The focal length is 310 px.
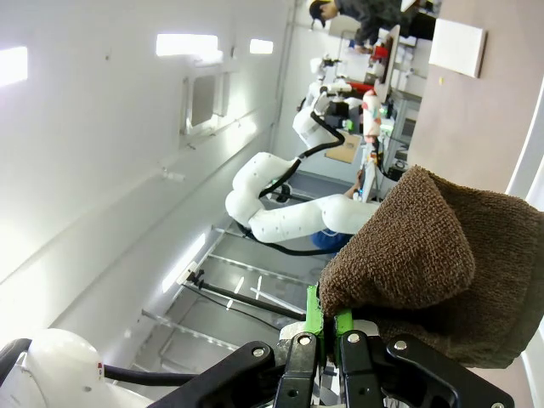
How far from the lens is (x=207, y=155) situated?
3431mm

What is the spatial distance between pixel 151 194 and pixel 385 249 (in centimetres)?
266.4

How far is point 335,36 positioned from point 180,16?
386.1 cm

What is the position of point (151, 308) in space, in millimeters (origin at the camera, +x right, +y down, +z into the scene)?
(-1197, 984, 2973)

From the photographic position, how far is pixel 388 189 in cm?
246.8

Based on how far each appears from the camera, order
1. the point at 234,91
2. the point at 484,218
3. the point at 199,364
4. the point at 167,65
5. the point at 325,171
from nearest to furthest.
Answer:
the point at 484,218, the point at 167,65, the point at 199,364, the point at 234,91, the point at 325,171

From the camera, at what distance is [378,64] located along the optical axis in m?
2.065

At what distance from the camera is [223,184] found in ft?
13.512

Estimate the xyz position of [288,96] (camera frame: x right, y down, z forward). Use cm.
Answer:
(39.9, -216.2, 546.1)

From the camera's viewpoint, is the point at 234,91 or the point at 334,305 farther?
the point at 234,91

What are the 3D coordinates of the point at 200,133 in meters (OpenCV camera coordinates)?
(-0.692, -0.832, 3.093)

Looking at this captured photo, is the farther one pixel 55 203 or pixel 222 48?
pixel 222 48

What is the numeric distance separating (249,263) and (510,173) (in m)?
3.788

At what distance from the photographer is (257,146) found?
5.104m

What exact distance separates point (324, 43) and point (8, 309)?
19.275 ft

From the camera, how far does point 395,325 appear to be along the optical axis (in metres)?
0.117

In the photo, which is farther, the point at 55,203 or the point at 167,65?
the point at 167,65

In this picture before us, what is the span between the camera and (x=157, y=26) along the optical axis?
1.946 meters

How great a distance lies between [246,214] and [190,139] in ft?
7.134

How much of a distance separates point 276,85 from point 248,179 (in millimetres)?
4680

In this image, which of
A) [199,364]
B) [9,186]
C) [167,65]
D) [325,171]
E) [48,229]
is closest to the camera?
[9,186]

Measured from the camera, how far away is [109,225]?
6.835 feet

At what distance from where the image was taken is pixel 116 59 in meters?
1.681
